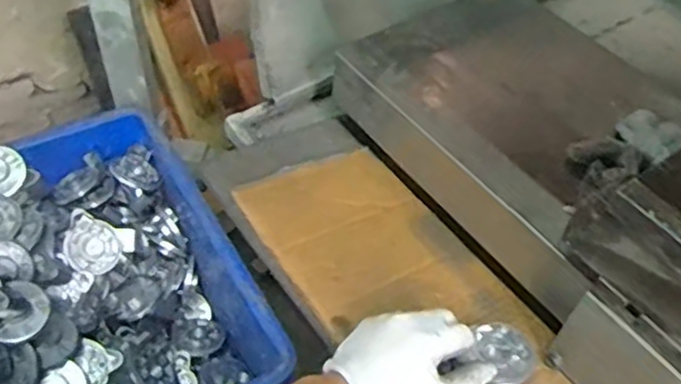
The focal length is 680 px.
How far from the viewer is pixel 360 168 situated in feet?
2.423

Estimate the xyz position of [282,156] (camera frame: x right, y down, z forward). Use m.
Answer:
(-0.062, -0.037, 0.722)

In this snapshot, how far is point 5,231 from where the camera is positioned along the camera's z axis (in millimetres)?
722

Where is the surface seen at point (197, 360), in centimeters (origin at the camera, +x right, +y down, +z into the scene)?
(-17.2, 20.2, 79.7)

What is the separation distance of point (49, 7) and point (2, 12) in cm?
10.0

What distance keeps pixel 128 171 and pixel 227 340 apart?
0.782ft

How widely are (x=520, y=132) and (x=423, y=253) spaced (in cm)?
14.6

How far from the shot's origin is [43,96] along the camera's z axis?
1.668 m

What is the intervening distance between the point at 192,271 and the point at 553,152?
17.49 inches

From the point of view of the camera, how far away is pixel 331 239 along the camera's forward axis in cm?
65.2

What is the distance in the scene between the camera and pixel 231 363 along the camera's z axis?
0.813 metres

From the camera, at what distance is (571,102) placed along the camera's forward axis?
681 millimetres

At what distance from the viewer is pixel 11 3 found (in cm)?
144.8

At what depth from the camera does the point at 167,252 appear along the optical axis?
862 mm

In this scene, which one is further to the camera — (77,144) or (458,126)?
(77,144)

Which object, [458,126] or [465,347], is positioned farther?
[458,126]

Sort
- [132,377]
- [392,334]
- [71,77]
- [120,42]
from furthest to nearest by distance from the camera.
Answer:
[71,77], [120,42], [132,377], [392,334]

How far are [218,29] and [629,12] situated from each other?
3.439 feet

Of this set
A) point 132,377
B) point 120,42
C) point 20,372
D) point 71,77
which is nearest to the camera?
point 20,372

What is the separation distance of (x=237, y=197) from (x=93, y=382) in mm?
243

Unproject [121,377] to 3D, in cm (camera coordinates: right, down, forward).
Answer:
(-23.3, 19.7, 70.3)

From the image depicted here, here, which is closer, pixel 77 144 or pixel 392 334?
pixel 392 334

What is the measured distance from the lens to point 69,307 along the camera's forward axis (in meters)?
0.740
